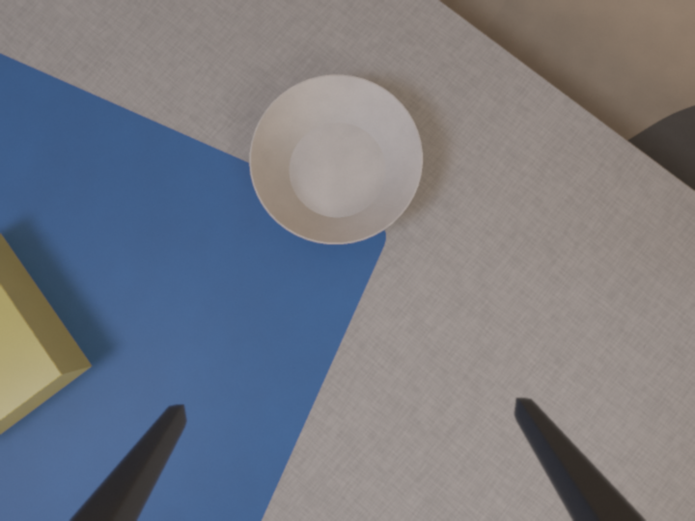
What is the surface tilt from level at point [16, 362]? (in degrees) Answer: 0°
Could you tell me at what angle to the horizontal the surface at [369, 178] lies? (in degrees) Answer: 0°
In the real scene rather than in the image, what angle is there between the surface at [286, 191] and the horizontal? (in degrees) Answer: 50°
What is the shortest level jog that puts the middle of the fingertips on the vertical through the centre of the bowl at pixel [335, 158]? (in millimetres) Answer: 128 millimeters
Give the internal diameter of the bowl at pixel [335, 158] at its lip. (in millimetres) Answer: 123 millimeters
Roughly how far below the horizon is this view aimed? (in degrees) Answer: 86°
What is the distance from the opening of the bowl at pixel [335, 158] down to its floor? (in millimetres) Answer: 28 millimeters
